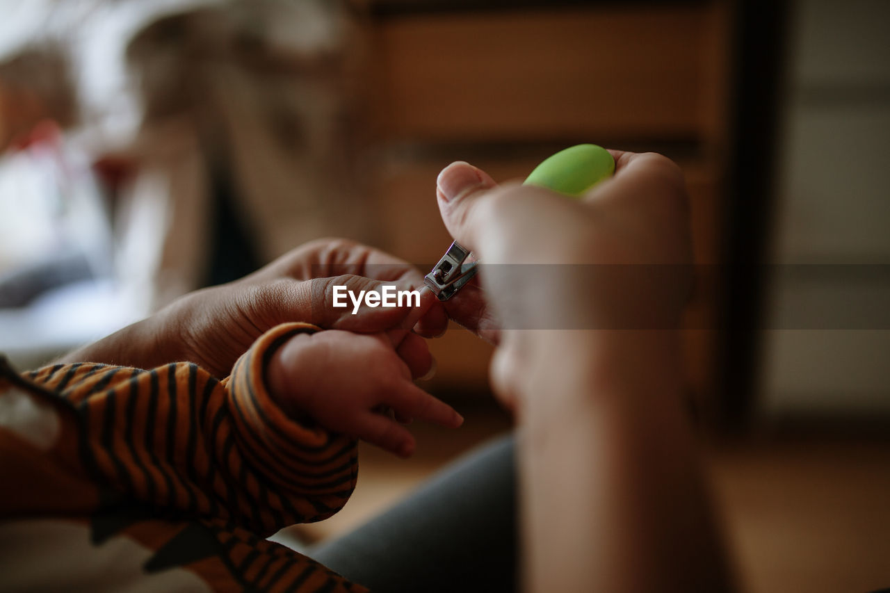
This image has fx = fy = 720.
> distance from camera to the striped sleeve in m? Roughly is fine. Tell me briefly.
Maybe 0.27 m.
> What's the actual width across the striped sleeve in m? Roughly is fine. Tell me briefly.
Around 0.07 m, I'd say.
